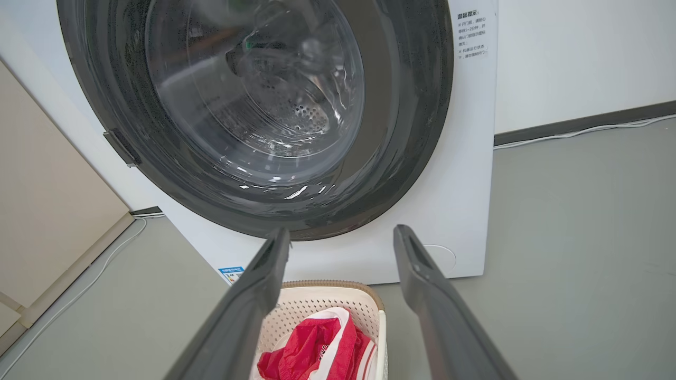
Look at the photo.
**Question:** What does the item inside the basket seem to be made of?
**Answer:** Fabric

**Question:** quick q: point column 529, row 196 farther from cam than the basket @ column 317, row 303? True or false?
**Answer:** true

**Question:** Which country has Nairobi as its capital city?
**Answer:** Nairobi is the capital of Kenya.

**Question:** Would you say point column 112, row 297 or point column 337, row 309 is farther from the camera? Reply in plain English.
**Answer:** Of point column 112, row 297 and point column 337, row 309, the camera is farther from point column 112, row 297.

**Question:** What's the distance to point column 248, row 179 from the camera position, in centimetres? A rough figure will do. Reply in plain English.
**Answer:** The distance between the lens and point column 248, row 179 is 42 centimeters.

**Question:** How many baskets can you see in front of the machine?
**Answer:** There is one basket.

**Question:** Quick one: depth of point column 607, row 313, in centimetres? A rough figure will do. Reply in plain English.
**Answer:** In this image, the depth of point column 607, row 313 is roughly 41 centimeters.

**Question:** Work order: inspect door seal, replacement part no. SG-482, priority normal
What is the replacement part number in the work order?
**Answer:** SG-482

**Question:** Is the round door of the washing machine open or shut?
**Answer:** Shut

